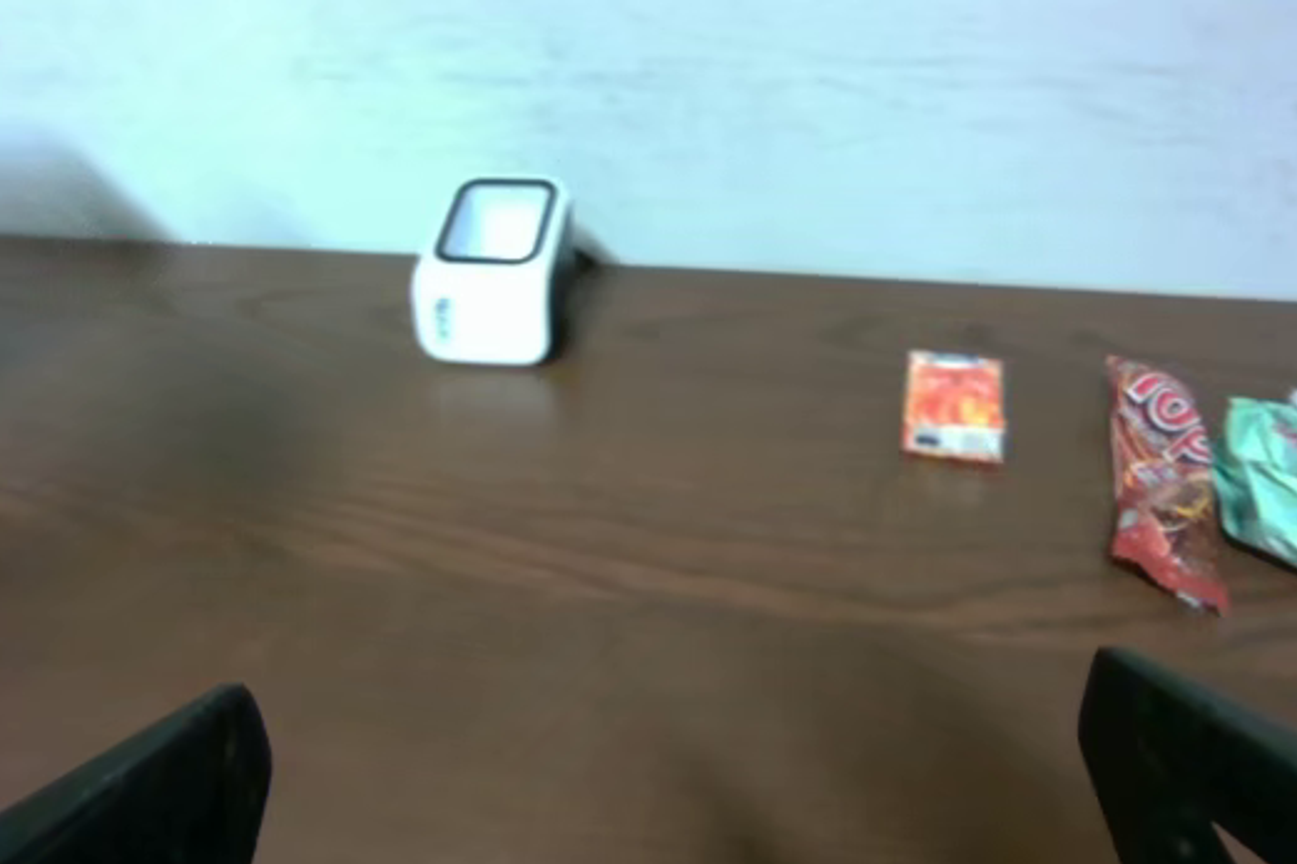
Input: Which horizontal direction in the frame leads the red sachet to the orange box seen at (954, 424)?
Output: left
Input: Is the orange box seen at (954, 424) too wide for fingers limited to a 3 centimeters opening? Reply YES or NO.
Output: YES
